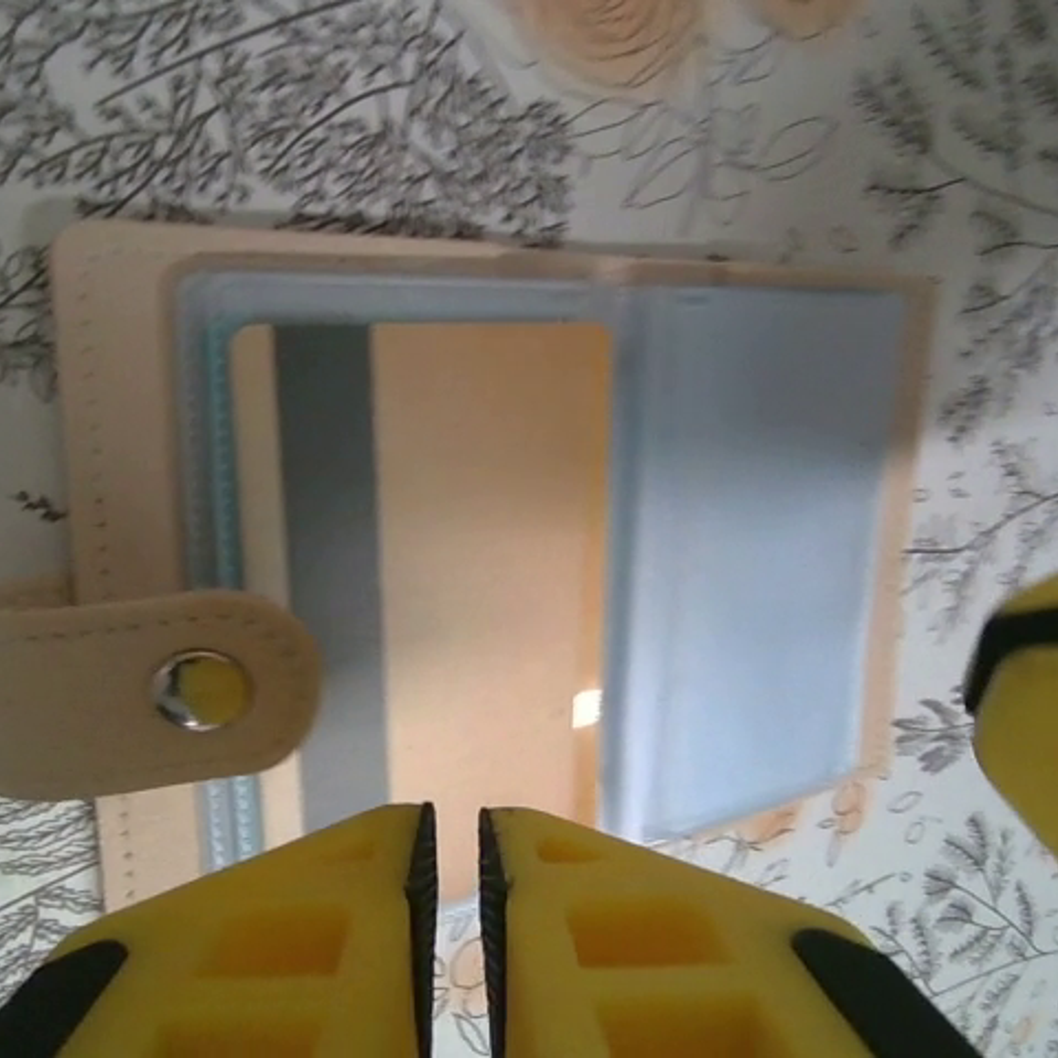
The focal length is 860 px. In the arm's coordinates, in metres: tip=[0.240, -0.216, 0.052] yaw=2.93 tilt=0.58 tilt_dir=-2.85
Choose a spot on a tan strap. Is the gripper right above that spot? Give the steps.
Tan strap: pixel (67, 721)
Spot straight below the gripper: (340, 734)
Offset right in the image: about -0.037 m
Offset up in the image: about 0.015 m
Image right, in the arm's axes = (cos(yaw), sin(yaw)) = (cos(2.93), sin(2.93)) = (-0.978, 0.210)
Image up, in the arm's axes = (-sin(yaw), cos(yaw)) = (-0.210, -0.978)
Move = offset right * image right + offset up * image up = -0.037 * (-0.978, 0.210) + 0.015 * (-0.210, -0.978) = (0.033, -0.022) m
New position = tip + move = (0.240, -0.216) + (0.033, -0.022) = (0.273, -0.238) m
Length of the move = sqrt(0.033^2 + (-0.022)^2) = 0.040 m
Lined up (within 0.02 m)? 0.040 >= 0.02, so no
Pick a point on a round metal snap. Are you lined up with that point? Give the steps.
Round metal snap: pixel (203, 684)
Spot straight below the gripper: (340, 734)
Offset right in the image: about -0.023 m
Offset up in the image: about 0.018 m
Image right, in the arm's axes = (cos(yaw), sin(yaw)) = (cos(2.93), sin(2.93)) = (-0.978, 0.210)
Image up, in the arm's axes = (-sin(yaw), cos(yaw)) = (-0.210, -0.978)
Move = offset right * image right + offset up * image up = -0.023 * (-0.978, 0.210) + 0.018 * (-0.210, -0.978) = (0.019, -0.022) m
New position = tip + move = (0.240, -0.216) + (0.019, -0.022) = (0.259, -0.238) m
Length of the move = sqrt(0.019^2 + (-0.022)^2) = 0.029 m
Lined up (within 0.02 m)? 0.029 >= 0.02, so no
